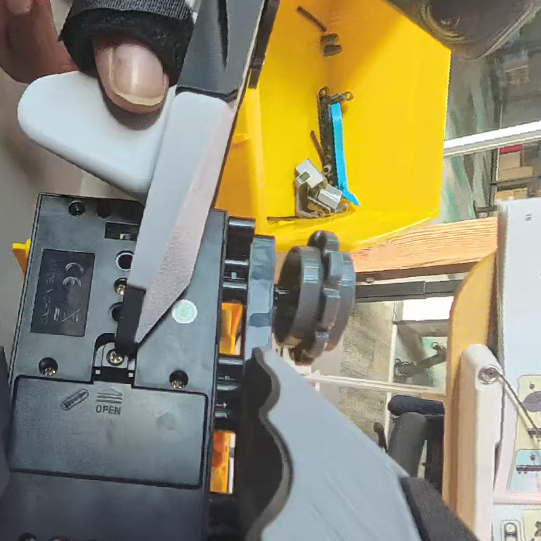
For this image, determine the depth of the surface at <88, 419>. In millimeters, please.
125
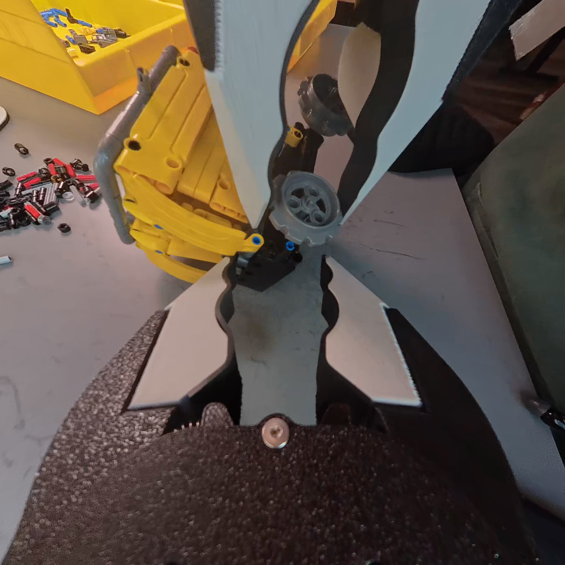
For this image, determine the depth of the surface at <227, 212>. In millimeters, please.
117
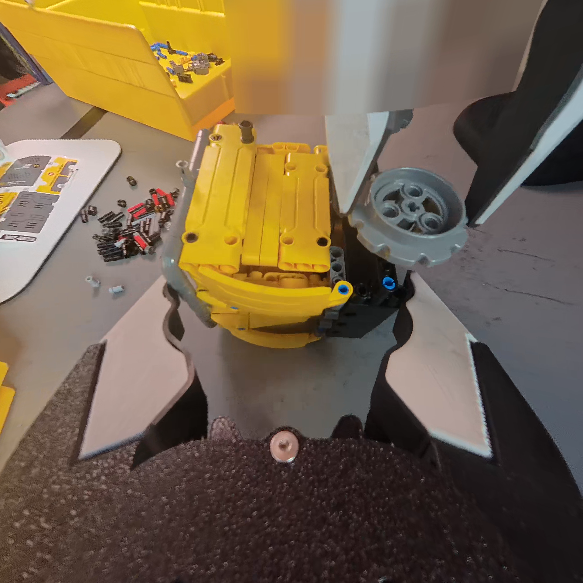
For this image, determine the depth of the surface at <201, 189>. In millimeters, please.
113
